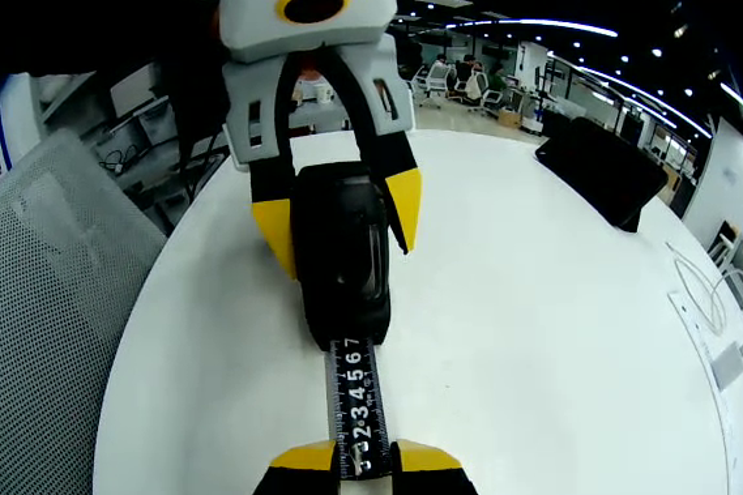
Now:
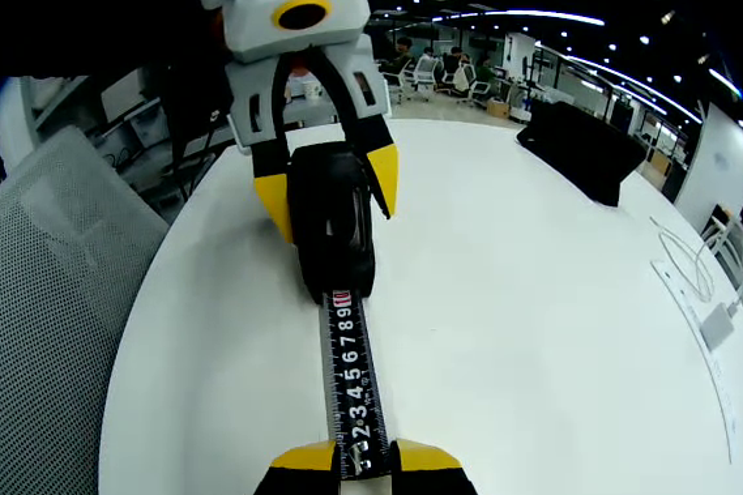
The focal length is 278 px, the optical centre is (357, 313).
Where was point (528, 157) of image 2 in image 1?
[547, 175]
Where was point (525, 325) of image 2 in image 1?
[543, 372]
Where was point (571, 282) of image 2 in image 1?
[590, 321]
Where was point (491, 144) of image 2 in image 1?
[508, 159]
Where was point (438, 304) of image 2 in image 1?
[453, 348]
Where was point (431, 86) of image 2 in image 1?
[443, 94]
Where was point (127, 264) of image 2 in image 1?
[122, 277]
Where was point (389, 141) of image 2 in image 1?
[412, 164]
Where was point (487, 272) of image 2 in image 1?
[507, 310]
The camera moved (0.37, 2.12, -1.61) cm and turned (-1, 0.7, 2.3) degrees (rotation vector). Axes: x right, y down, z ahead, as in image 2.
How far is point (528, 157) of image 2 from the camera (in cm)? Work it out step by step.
Match in image 1: (547, 175)
Lens distortion: too large to triangulate
Estimated depth ≈ 34.1 cm
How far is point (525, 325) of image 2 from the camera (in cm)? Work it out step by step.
Match in image 1: (543, 372)
Lens distortion: too large to triangulate
Estimated depth ≈ 15.8 cm
